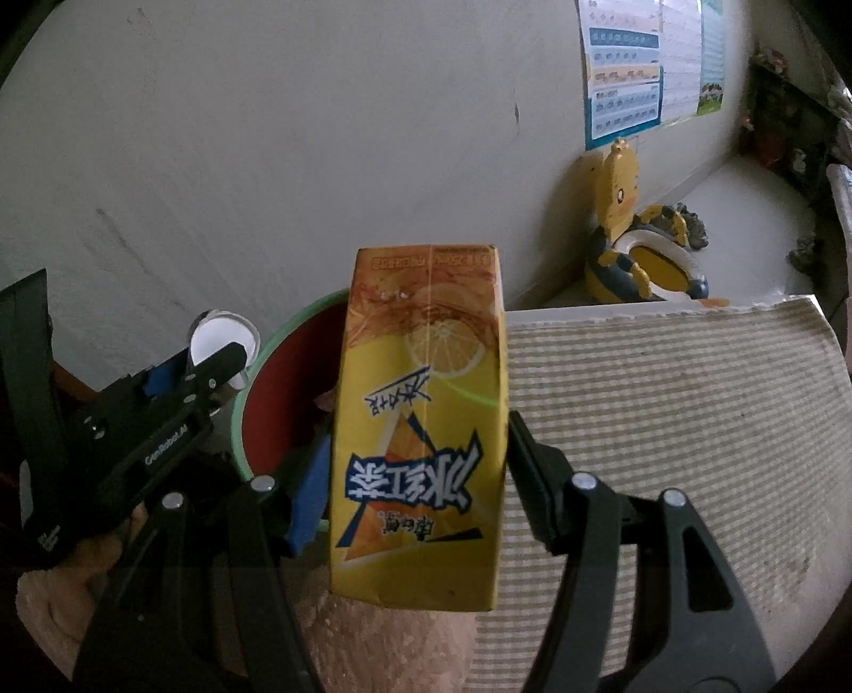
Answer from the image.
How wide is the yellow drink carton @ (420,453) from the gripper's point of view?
roughly 5.5 cm
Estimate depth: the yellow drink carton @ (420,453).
roughly 9.5 cm
